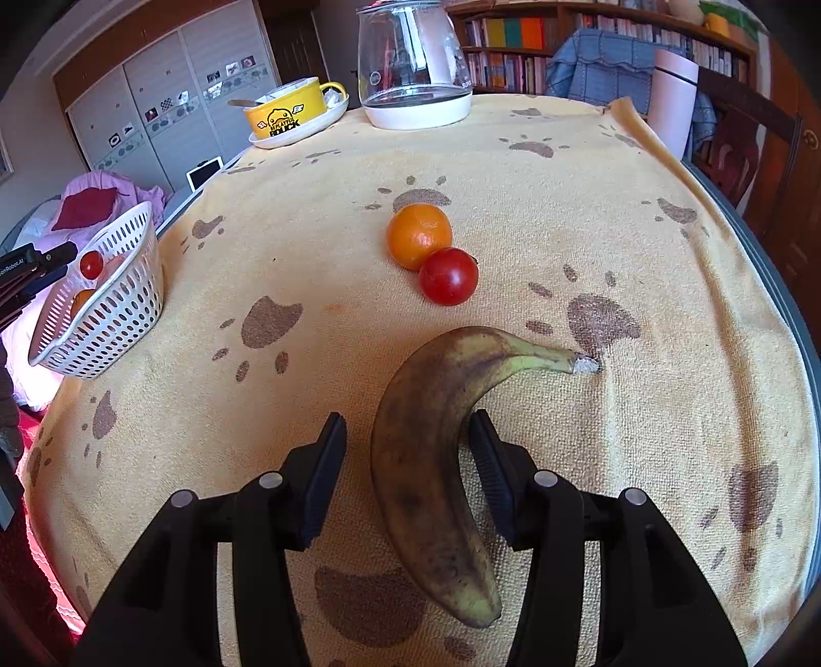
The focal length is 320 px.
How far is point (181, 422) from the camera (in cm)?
14.2
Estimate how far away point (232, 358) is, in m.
0.166
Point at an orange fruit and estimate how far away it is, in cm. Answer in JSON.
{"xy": [420, 228], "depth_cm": 15.9}
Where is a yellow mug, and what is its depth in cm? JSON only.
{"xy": [295, 102], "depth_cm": 35.1}
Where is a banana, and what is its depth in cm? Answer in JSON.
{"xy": [434, 390], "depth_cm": 10.9}
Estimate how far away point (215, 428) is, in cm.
13.8
